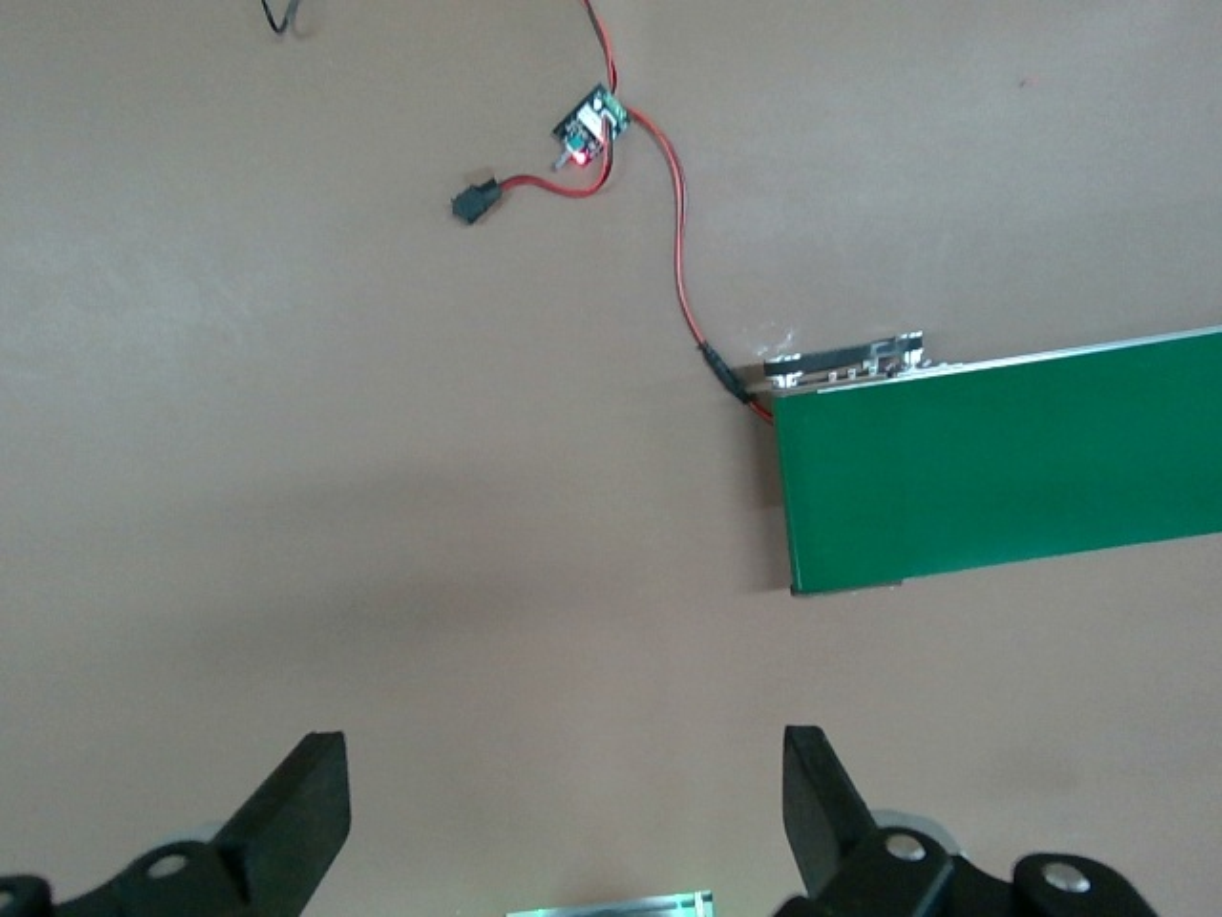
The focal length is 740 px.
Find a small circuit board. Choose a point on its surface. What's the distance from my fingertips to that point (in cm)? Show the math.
Where the fingertips would meet: at (570, 746), depth ≈ 16.4 cm
Small circuit board: at (596, 123), depth ≈ 54.1 cm
Forward = object depth - fingertip depth = 54.1 - 16.4 = 37.7 cm
Right of the fingertips ≈ -0.5 cm
Down from the fingertips ≈ -31.4 cm
Distance = √(forward² + right² + down²) = √(37.7² + (-0.5)² + (-31.4)²) = 49.1 cm
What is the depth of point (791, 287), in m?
0.575
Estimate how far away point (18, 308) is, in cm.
57.8
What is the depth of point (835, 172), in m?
0.557
